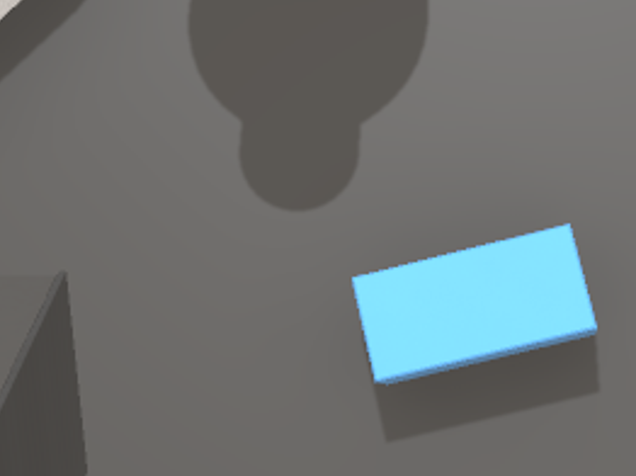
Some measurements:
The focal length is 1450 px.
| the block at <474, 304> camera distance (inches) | 15 |
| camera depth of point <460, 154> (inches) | 16 |
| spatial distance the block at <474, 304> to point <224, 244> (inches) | 3 |
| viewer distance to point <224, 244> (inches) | 16 |
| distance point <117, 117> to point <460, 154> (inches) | 4 |
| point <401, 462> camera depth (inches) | 15 |
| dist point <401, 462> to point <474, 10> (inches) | 5 |
